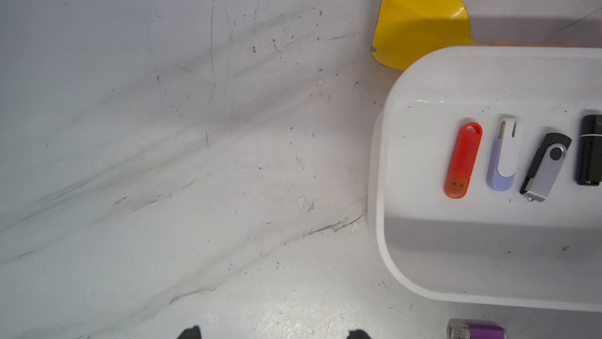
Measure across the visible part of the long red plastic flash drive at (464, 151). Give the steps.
Physical size: about 6.8 cm
Endpoints: (452, 198), (473, 122)
Apparent size = sqrt((473 - 452)^2 + (198 - 122)^2) = 79 px
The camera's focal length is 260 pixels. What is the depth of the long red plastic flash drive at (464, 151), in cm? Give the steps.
Depth = focal length * physical size / apparent size = 260 * 6.8 / 79 = 22.4 cm
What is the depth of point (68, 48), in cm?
26.1
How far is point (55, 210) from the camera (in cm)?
26.9
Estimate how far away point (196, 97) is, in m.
0.255
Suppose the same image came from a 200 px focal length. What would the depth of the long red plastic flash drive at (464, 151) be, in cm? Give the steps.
Depth = focal length * physical size / apparent size = 200 * 6.8 / 79 = 17.2 cm
